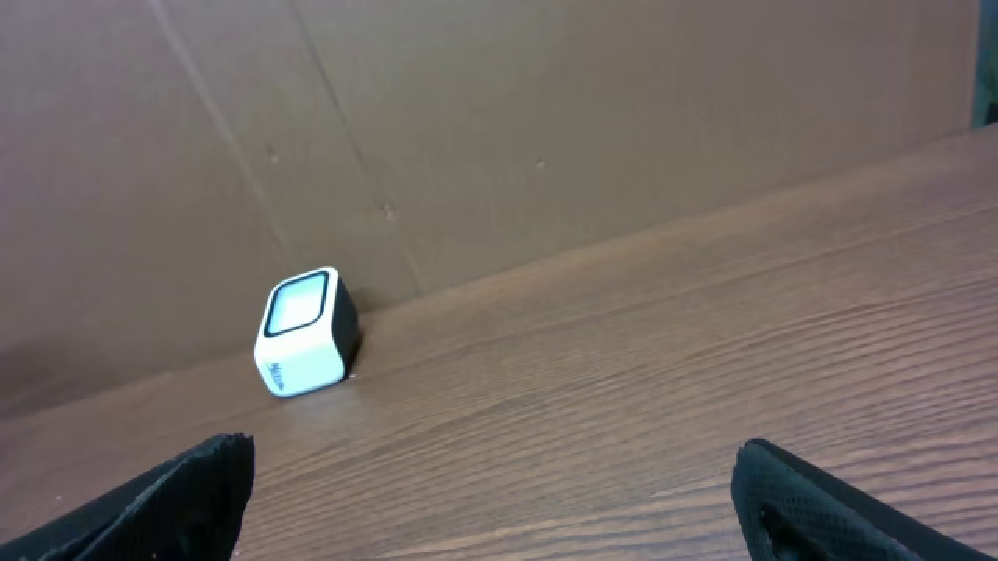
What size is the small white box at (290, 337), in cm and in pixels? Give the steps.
Real span ~ 11.2 cm
Edge pixels: (254, 350), (356, 316)
Apparent span = sqrt((356 - 254)**2 + (350 - 316)**2) = 108 px
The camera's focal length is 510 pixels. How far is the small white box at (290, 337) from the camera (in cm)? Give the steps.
Depth = focal length * real span / apparent span = 510 * 11.2 / 108 = 52.9 cm
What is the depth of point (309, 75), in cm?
54.8
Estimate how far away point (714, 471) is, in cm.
28.9
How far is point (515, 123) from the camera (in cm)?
56.5
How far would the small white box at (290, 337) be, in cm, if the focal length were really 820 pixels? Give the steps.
Depth = focal length * real span / apparent span = 820 * 11.2 / 108 = 85.0 cm
